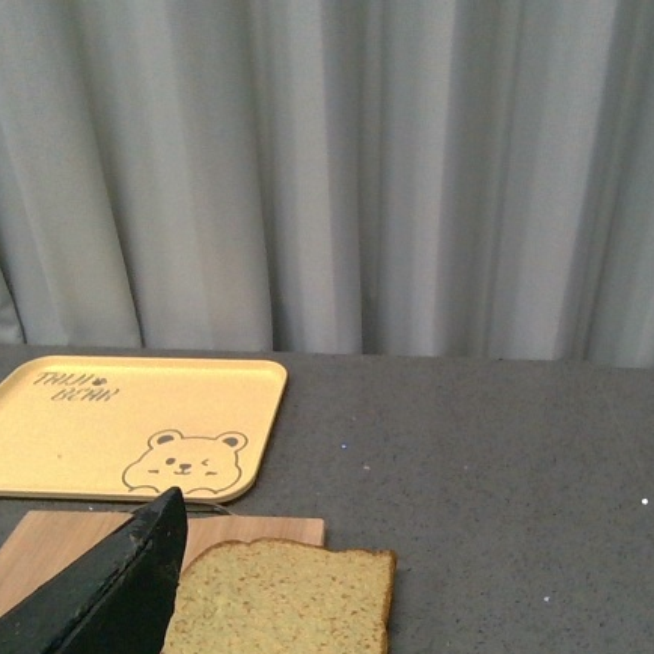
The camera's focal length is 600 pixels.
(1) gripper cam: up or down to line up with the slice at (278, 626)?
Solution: down
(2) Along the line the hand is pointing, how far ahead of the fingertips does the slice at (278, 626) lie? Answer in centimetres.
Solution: 16.6
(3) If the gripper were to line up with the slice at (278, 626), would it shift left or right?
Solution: left
